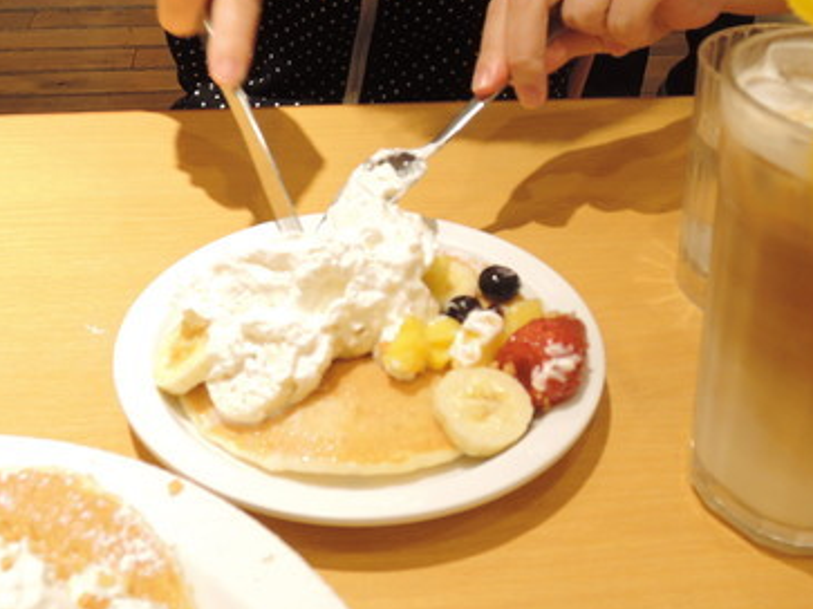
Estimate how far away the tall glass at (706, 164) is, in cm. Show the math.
Edge pixels: (748, 24), (685, 294)
Real span ≈ 11.3 cm
Span in the image = √((748 - 685)² + (294 - 24)²) = 277 px
Focal length ≈ 990 px
Distance = focal length × real span / span in the image = 990 × 11.3 / 277 = 40.4 cm
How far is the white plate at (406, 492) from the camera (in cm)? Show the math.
Edge pixels: (111, 381), (606, 371)
Real span ≈ 17.1 cm
Span in the image = √((606 - 111)² + (381 - 371)²) = 495 px
Distance = focal length × real span / span in the image = 990 × 17.1 / 495 = 34.2 cm
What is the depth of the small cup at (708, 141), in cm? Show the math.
Edge pixels: (740, 25), (681, 289)
Real span ≈ 11.0 cm
Span in the image = √((740 - 681)² + (289 - 25)²) = 271 px
Distance = focal length × real span / span in the image = 990 × 11.0 / 271 = 40.2 cm
